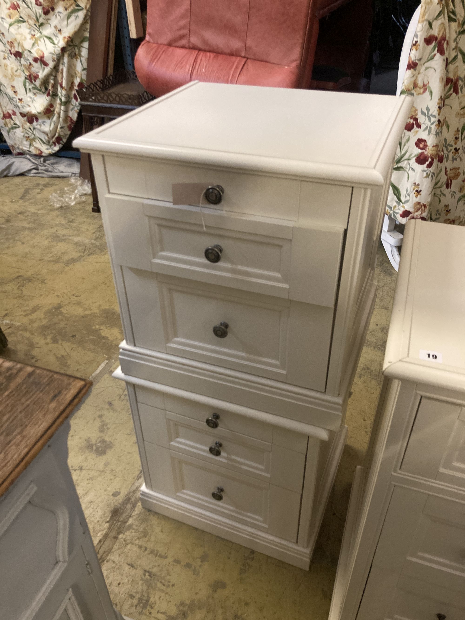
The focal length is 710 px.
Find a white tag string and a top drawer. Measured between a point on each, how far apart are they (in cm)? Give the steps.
White tag string: pixel (201, 208), depth ≈ 115.5 cm
Top drawer: pixel (234, 188), depth ≈ 112.1 cm
Gap in the image plane ≈ 6.1 cm
Depth gap = 115.5 - 112.1 = 3.4 cm
Straight-line distance = √(gap in the image plane² + depth gap²) = √(6.1² + 3.4²) = 7.0 cm
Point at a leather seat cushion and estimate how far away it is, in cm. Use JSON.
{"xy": [205, 68], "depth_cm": 218.1}
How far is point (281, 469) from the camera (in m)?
1.424
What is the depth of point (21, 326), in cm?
231.5
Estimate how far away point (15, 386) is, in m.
0.917
